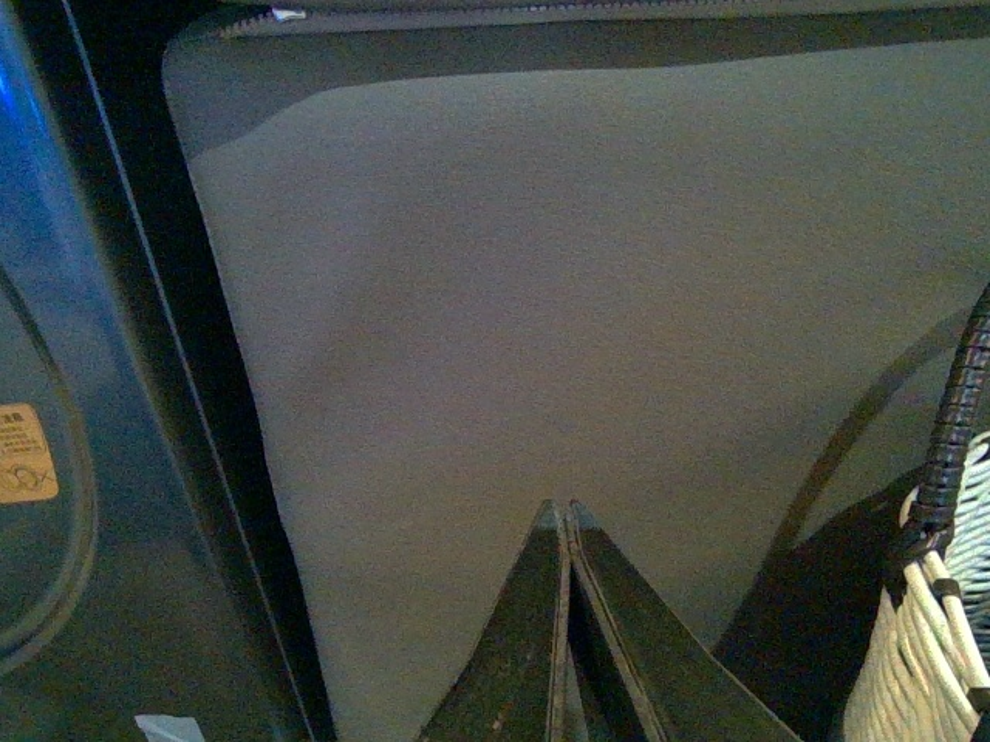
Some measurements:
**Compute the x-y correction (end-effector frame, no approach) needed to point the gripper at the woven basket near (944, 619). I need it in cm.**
12.4 centimeters right; 8.2 centimeters down

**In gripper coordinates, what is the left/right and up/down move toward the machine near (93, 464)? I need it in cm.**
20.5 centimeters left; 11.7 centimeters down

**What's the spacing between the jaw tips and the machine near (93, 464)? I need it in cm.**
28.6 centimeters

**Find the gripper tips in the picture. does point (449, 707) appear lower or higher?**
lower

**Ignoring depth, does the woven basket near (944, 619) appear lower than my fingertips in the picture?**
yes

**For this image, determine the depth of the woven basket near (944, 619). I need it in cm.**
18.0 centimeters

